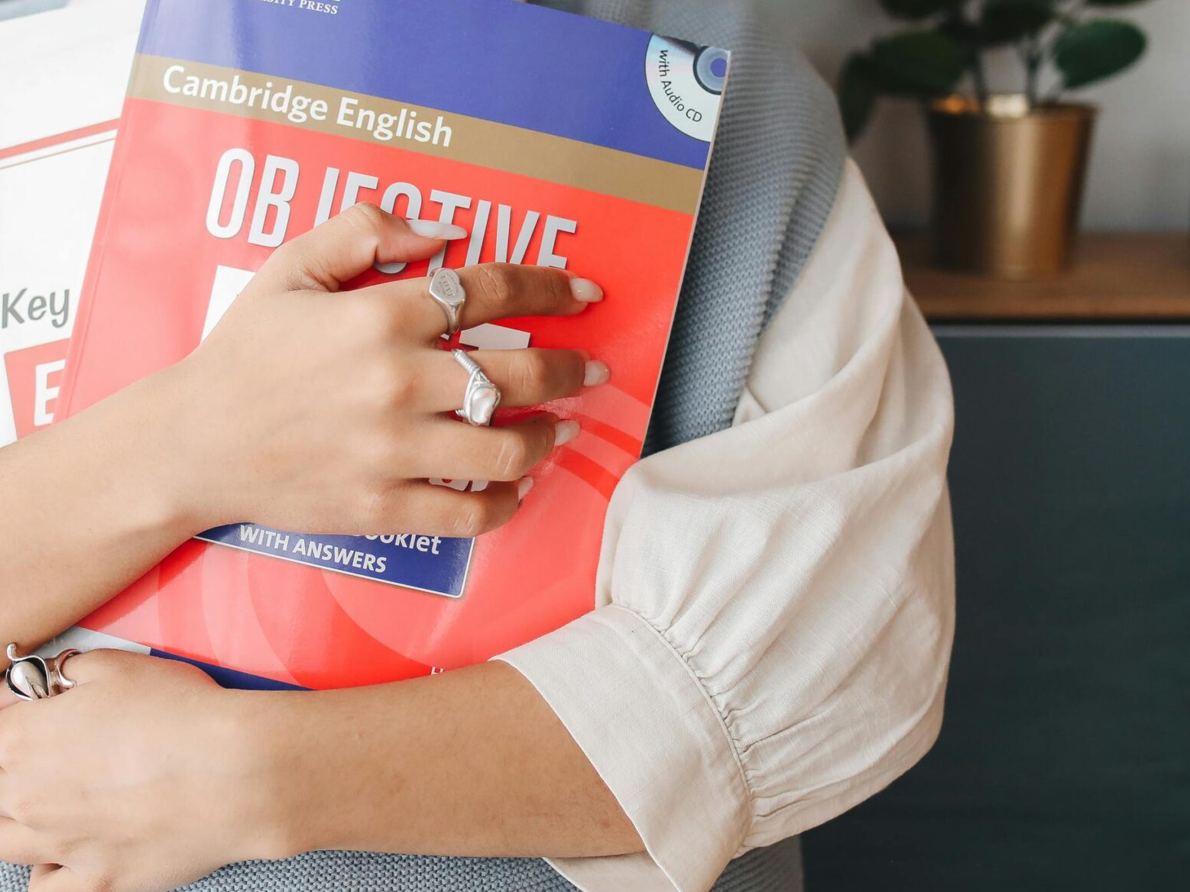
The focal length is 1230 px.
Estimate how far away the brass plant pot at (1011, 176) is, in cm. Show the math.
Opposite edges: (1035, 105), (1035, 278)
Physical size ≈ 14.9 cm
Size in the image = 278 - 105 = 173 px
Depth = focal length · physical size / size in the image = 1230 · 14.9 / 173 = 105.9 cm
